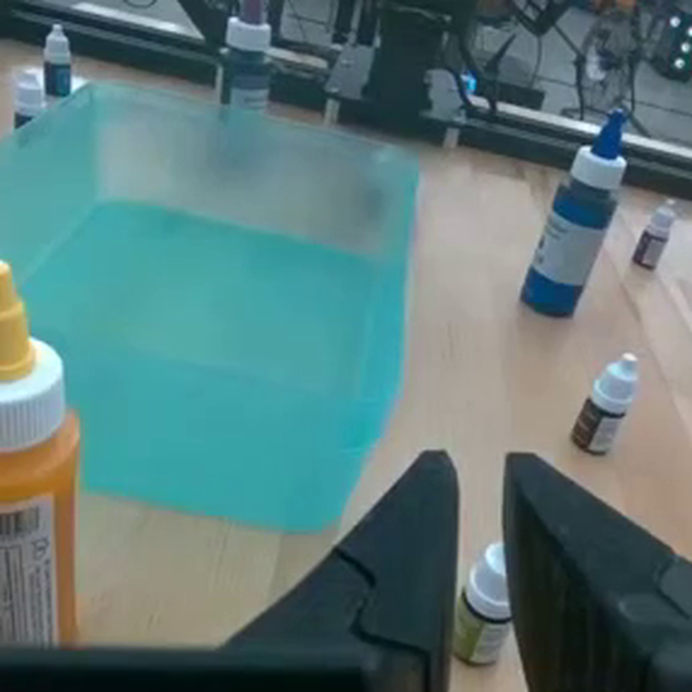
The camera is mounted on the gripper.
The width across the larger blue bottle at (584, 202) works out to 0.033 m.
At full length, the larger blue bottle at (584, 202) measures close to 0.120 m.
From the viewpoint of this photo, the larger blue bottle at (584, 202) is 0.431 m away.
